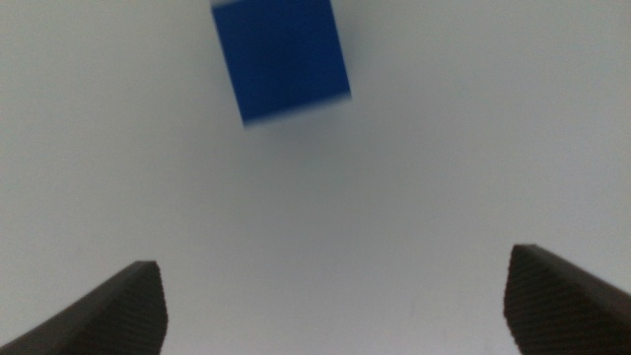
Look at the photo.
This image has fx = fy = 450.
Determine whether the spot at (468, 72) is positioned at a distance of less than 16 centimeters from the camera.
No
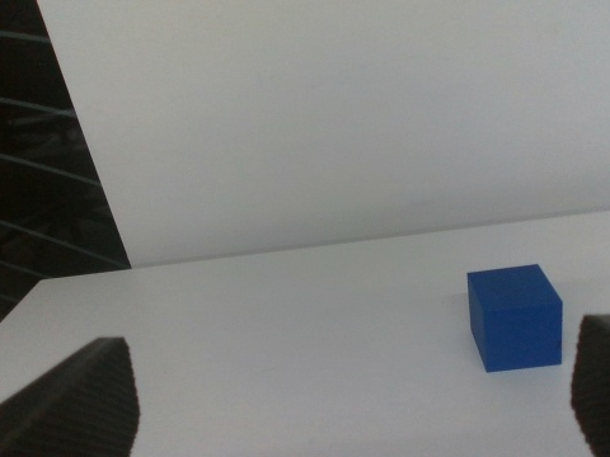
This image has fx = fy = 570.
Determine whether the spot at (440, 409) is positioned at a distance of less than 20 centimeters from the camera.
No
